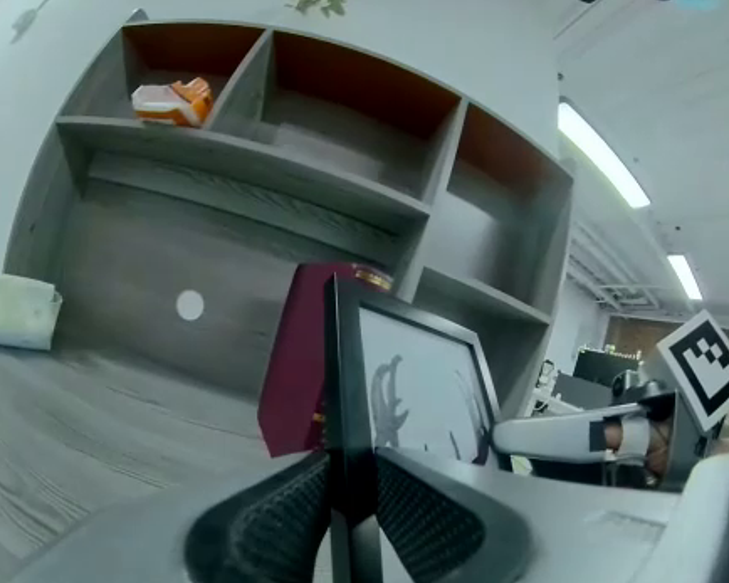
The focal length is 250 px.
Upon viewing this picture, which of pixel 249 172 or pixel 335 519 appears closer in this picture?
pixel 335 519

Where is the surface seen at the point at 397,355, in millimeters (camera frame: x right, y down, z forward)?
(19, 37, 144)

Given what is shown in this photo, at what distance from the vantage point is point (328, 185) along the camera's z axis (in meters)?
0.326

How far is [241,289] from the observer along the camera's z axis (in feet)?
1.275

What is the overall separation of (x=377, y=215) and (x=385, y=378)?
0.294 meters

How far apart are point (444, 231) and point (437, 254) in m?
0.048

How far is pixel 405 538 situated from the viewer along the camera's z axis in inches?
2.87

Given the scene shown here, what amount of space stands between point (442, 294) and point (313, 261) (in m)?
0.231

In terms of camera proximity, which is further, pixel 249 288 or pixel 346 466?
pixel 249 288

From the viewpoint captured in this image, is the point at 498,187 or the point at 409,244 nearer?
the point at 409,244

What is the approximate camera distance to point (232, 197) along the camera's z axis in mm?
378

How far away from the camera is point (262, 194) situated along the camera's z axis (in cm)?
38.5

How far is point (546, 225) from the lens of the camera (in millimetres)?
435

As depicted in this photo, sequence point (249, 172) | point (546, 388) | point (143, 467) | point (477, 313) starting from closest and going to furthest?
point (143, 467) → point (249, 172) → point (477, 313) → point (546, 388)

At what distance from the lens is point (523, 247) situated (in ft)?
1.579

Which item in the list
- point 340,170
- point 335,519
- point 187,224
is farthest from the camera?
point 187,224

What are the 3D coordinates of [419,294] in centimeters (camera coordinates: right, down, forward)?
(9.7, 0.5, 44.9)

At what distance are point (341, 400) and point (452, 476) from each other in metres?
0.060

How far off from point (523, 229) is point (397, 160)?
293 millimetres

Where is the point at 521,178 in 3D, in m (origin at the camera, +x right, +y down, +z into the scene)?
(0.314, -0.233, 0.462)

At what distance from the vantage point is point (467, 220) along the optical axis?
482mm

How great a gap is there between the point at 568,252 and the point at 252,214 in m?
0.533

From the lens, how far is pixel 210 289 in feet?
1.237
